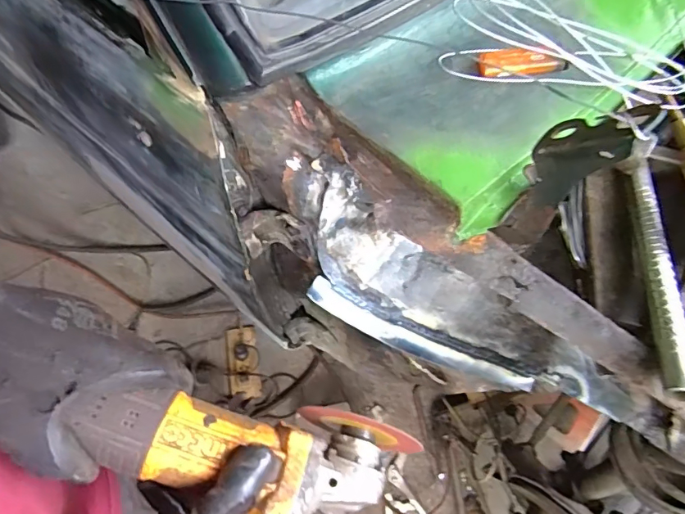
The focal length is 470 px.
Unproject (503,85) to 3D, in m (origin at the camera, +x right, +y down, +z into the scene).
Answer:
(0.134, -0.143, 0.394)

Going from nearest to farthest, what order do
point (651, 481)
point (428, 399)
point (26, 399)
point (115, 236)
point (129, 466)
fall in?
point (26, 399) → point (129, 466) → point (651, 481) → point (428, 399) → point (115, 236)

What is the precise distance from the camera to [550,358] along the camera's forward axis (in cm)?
41.3

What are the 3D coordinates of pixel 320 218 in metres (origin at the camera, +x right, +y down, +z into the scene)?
(-0.020, -0.035, 0.428)

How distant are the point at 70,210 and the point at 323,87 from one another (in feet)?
4.672

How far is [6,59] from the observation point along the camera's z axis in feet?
1.941

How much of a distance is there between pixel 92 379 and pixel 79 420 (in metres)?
0.033

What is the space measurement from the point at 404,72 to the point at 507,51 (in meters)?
0.088

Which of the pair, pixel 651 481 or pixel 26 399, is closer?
pixel 26 399

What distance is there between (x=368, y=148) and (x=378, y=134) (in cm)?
1.6

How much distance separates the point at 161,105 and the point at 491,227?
0.306m

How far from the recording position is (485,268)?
0.376 m

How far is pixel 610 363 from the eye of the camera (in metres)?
0.352

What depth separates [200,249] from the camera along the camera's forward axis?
53.1 centimetres

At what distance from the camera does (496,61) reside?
1.303ft

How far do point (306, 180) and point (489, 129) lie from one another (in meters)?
0.159

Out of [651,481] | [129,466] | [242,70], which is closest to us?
[129,466]

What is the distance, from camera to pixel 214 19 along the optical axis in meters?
0.362

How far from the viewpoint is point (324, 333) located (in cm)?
76.3

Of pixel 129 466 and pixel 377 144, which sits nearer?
pixel 129 466

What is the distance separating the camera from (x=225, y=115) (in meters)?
0.412

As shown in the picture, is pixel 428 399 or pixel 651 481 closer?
pixel 651 481

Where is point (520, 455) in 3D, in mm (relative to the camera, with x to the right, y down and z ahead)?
(342, 381, 910)
